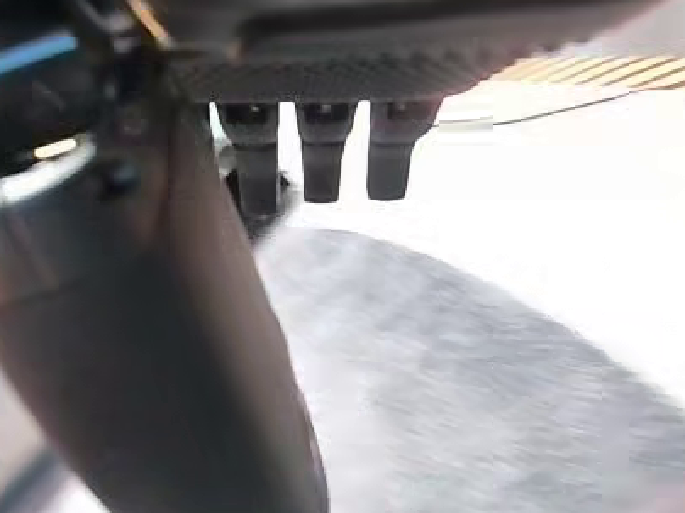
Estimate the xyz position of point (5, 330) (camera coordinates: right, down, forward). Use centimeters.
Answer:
(-3.3, 0.7, 4.8)

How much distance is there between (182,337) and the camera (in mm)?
59

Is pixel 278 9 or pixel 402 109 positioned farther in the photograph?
pixel 402 109

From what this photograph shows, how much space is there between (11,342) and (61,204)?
1.6 cm

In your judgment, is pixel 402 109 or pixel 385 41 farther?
pixel 402 109

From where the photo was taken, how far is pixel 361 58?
0.063 m

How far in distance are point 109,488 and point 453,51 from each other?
0.233 feet

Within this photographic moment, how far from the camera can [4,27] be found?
0.043 meters

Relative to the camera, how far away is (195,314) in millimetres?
59

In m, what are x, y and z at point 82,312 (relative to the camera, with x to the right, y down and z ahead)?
(-0.027, 0.006, 0.050)

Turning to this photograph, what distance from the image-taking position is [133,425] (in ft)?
0.202

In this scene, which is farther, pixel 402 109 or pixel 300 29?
pixel 402 109

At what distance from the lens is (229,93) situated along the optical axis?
0.239 ft

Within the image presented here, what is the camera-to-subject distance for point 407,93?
7.9cm

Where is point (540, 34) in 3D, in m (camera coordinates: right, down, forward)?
(0.021, -0.023, 0.057)

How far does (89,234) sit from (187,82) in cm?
2.8

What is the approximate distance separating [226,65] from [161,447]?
0.164 ft

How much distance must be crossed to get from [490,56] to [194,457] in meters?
0.064

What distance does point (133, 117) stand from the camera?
0.049m

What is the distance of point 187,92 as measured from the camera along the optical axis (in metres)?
0.066
